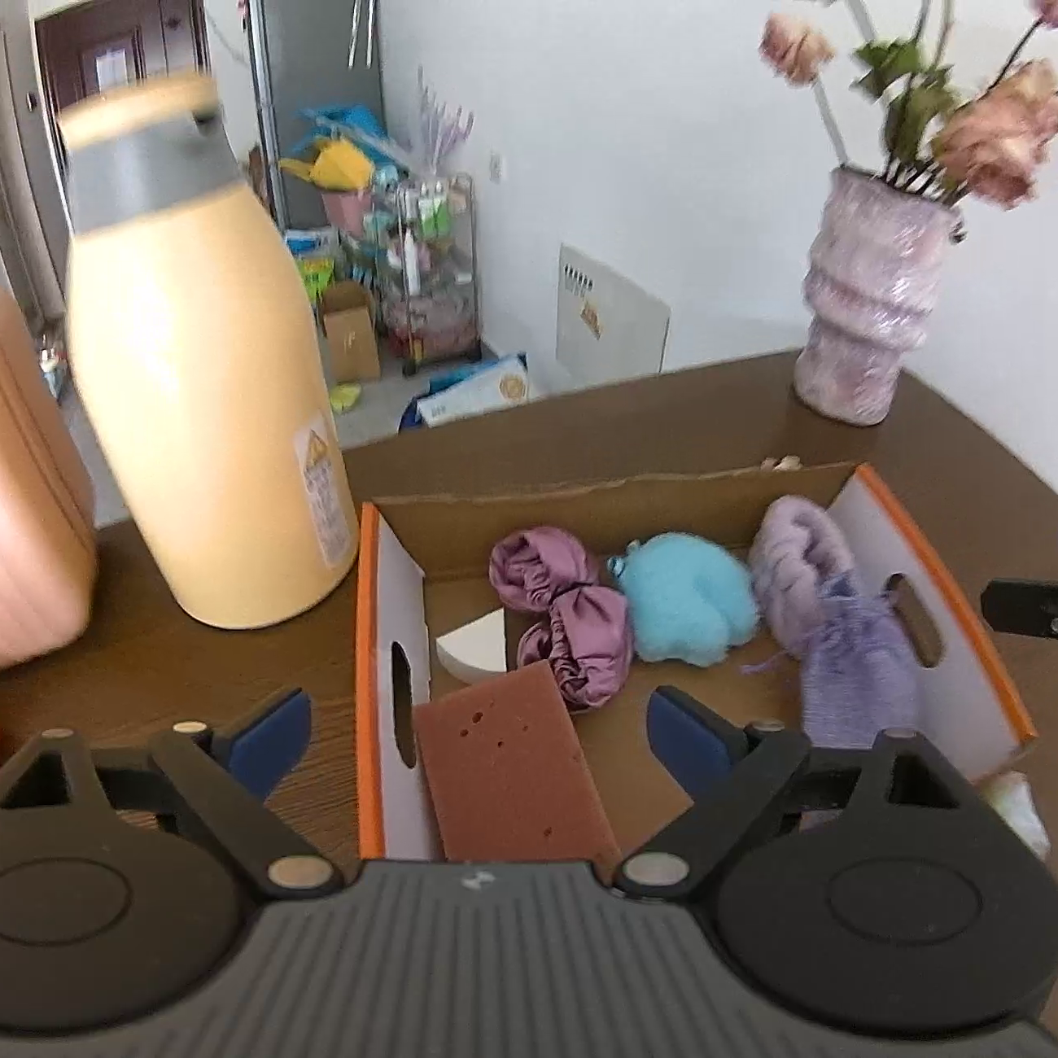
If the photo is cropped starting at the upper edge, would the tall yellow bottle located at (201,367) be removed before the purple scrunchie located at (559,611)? yes
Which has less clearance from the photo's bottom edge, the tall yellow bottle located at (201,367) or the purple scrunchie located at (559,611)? the purple scrunchie
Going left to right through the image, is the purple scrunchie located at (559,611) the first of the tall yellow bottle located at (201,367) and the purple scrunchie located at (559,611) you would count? no
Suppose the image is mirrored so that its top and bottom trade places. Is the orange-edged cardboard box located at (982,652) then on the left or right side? right
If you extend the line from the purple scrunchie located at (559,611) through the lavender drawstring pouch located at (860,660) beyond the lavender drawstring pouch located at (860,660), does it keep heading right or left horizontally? right
